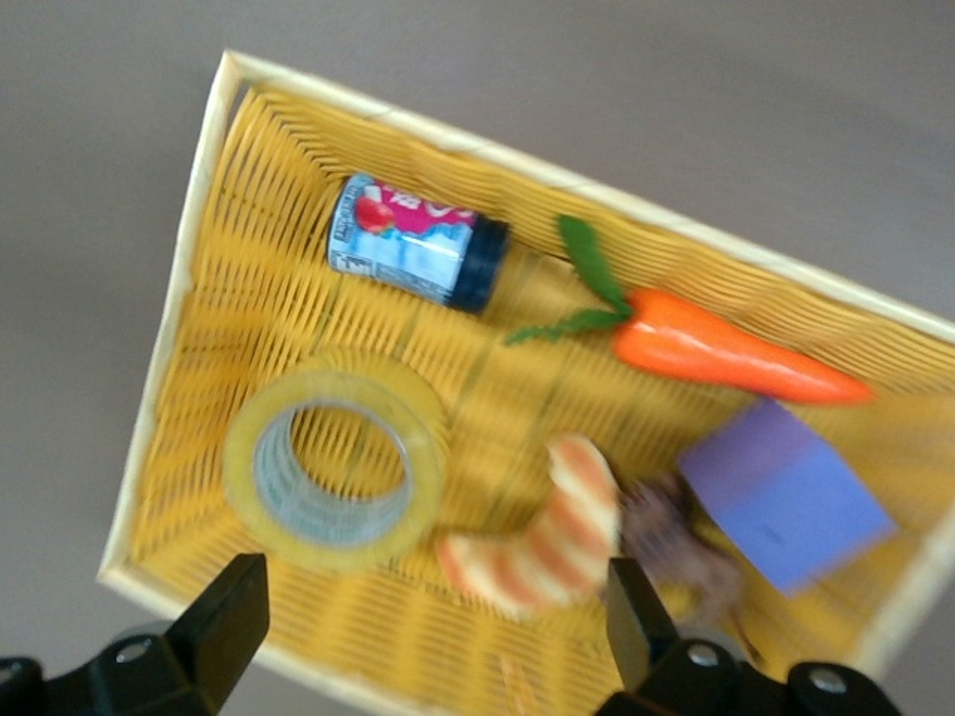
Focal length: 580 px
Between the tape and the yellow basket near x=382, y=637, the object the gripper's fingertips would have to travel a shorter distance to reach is the tape.
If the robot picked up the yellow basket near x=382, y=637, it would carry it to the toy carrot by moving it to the right in the frame.
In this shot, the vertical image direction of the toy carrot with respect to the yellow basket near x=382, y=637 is up.
